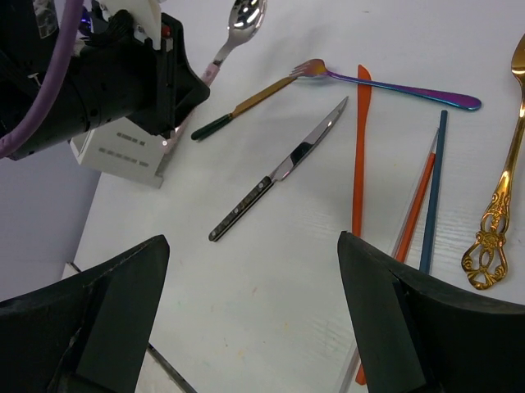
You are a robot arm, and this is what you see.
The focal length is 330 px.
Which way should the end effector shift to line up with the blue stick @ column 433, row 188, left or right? Right, that's it.
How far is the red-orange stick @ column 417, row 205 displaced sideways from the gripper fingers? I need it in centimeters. It's 12.4 centimeters to the right.
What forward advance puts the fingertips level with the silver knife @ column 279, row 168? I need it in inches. About 7.0 inches.
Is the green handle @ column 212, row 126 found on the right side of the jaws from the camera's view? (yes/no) No
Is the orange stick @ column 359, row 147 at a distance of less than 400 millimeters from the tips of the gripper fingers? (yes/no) Yes
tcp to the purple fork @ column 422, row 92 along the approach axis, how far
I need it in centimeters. Close to 15.9 centimeters.
